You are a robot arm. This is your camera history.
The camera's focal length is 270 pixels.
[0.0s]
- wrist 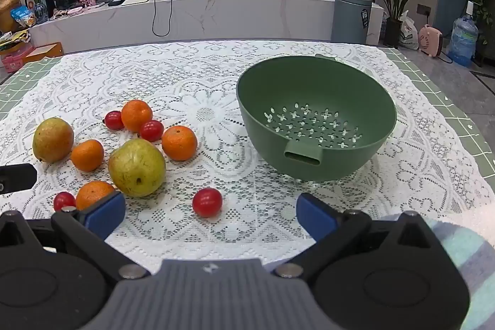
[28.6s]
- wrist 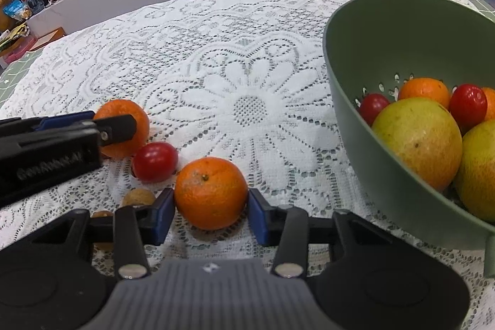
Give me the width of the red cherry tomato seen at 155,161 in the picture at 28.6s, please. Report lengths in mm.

35

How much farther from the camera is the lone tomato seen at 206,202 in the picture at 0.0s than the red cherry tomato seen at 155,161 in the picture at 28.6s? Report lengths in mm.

75

